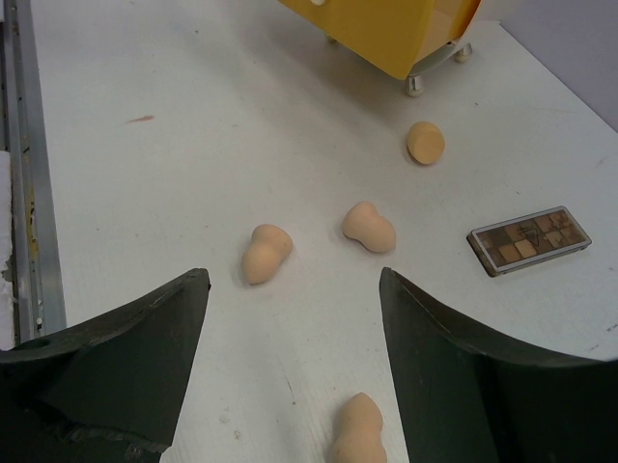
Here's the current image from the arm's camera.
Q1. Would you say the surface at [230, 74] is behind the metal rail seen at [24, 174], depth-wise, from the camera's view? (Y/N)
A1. Y

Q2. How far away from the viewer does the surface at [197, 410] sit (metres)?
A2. 0.290

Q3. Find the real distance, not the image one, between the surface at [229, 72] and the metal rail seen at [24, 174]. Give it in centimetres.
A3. 27.0

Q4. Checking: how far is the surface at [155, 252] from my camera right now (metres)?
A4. 0.356

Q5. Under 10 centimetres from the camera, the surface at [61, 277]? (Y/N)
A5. N

